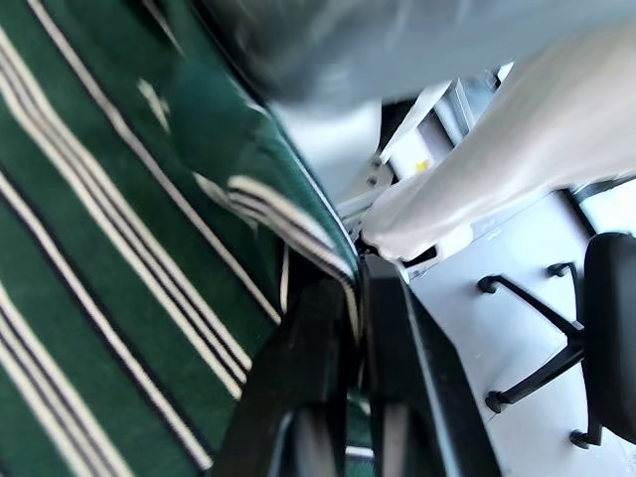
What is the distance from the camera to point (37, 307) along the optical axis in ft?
0.32

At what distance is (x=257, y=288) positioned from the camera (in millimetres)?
104

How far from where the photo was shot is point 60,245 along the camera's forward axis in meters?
0.10

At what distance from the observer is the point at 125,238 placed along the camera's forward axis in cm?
10.3

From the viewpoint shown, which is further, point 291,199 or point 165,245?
point 165,245

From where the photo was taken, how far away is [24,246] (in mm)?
99

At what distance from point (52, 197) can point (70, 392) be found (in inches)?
2.56

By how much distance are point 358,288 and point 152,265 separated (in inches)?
2.90

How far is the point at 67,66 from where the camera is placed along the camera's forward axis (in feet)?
0.37

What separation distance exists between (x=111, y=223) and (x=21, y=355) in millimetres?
52

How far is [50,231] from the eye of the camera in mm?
101

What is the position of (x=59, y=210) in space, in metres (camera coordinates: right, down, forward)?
(-0.091, -0.015, 0.102)

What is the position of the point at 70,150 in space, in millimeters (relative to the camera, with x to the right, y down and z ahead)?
(-91, -37, 106)

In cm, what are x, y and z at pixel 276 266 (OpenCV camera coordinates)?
(-1.6, 0.4, 9.3)

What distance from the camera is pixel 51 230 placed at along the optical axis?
0.331ft

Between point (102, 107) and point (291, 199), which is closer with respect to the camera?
point (291, 199)

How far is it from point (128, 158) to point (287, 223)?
0.07 meters

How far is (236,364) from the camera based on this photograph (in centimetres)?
10.1

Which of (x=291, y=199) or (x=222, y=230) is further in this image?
(x=222, y=230)

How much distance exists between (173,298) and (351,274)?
6.5 cm

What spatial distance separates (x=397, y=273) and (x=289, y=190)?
1.34 inches
